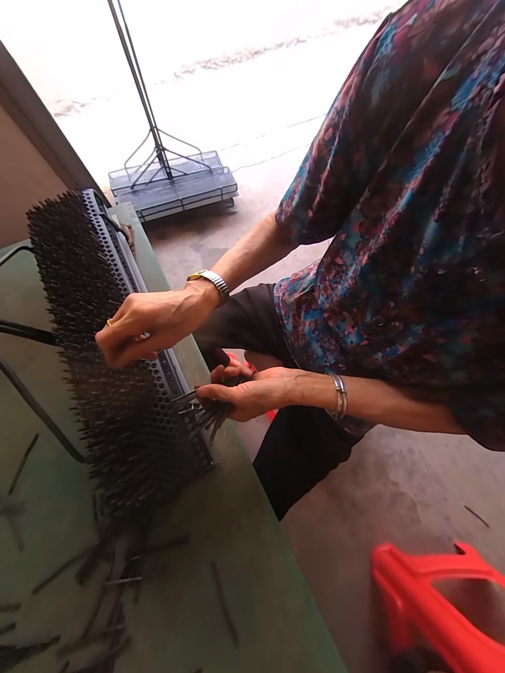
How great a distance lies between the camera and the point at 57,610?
35.0 centimetres

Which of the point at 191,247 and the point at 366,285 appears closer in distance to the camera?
the point at 366,285

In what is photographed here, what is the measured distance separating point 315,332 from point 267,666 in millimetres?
485

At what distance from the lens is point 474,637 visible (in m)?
0.556

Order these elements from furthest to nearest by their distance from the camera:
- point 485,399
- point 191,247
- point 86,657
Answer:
point 191,247 > point 86,657 > point 485,399

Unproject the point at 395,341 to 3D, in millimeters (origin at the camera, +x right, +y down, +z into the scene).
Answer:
(171, 6, 279)

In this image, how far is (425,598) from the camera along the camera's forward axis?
680 mm

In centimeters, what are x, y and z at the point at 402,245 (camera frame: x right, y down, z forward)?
(13.9, -8.5, 21.6)

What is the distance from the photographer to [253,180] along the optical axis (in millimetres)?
1632

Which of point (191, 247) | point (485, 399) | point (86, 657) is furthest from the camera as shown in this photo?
point (191, 247)

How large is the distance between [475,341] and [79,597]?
627 millimetres

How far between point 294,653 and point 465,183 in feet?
1.951

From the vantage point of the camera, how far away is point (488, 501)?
0.911m

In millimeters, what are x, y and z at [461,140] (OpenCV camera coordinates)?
(134, -126, 150)

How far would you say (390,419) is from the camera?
12.31 inches

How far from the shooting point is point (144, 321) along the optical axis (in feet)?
0.807

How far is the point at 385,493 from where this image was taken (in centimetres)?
91.9

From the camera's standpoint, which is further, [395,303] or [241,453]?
[241,453]

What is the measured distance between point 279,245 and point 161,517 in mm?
492

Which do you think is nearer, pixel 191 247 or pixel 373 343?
pixel 373 343

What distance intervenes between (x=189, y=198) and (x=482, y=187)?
1.413 m

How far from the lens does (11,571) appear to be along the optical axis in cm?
36.1

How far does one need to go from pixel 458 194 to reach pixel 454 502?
4.096ft
